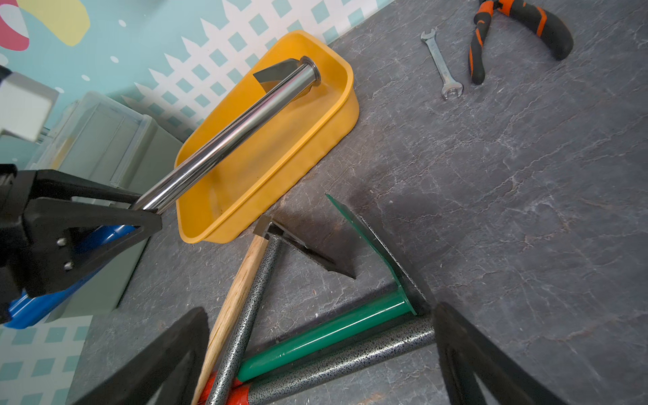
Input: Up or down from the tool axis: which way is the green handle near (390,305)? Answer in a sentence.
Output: To aim directly at the green handle near (390,305), the end effector must shift, in its own frame, down.
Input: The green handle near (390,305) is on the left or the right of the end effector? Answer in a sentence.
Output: To reach the green handle near (390,305), the hand has to go right.
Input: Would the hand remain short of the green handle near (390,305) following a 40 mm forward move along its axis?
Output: yep
